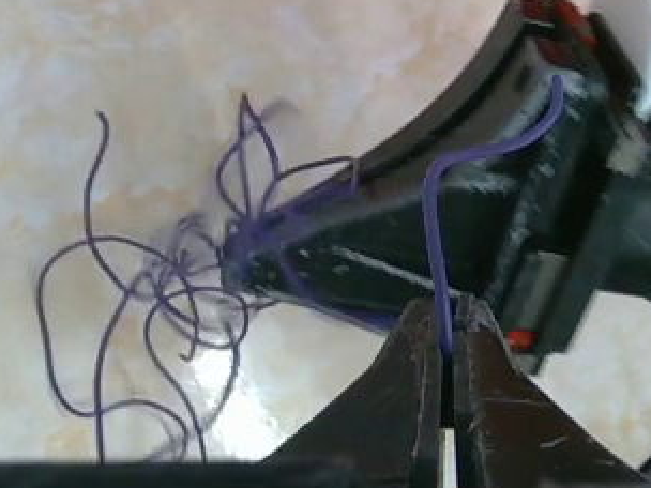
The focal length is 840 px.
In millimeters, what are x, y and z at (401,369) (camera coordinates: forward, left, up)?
(108, -10, -16)

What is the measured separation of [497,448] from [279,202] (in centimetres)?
31.4

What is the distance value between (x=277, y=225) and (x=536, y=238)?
8.0 cm

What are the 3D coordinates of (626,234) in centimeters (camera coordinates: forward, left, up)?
(22.4, -8.4, 0.3)

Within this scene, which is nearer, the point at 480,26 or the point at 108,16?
the point at 108,16

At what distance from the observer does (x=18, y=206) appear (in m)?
0.338

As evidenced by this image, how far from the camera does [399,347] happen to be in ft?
0.383

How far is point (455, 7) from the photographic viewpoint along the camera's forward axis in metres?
0.451

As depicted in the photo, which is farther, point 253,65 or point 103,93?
point 253,65

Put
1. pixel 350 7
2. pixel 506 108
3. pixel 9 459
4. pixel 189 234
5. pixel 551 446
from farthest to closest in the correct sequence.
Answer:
pixel 350 7
pixel 189 234
pixel 9 459
pixel 506 108
pixel 551 446

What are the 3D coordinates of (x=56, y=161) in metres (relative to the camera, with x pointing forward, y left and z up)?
(0.347, 0.105, 0.033)

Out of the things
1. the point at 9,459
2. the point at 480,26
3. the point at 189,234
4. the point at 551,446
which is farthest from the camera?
the point at 480,26

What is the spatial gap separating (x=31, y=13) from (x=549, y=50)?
0.226 m

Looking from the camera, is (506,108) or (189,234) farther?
(189,234)

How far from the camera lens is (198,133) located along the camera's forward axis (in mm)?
375

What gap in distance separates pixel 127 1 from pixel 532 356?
0.771 ft

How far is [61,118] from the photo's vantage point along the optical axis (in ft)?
1.146

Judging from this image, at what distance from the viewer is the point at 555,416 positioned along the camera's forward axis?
8.9 cm

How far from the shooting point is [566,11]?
23.3 cm

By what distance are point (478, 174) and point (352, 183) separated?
0.148 feet

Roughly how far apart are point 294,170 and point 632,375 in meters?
0.246

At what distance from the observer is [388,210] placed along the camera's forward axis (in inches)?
9.34

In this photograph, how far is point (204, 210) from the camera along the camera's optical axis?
0.373 metres
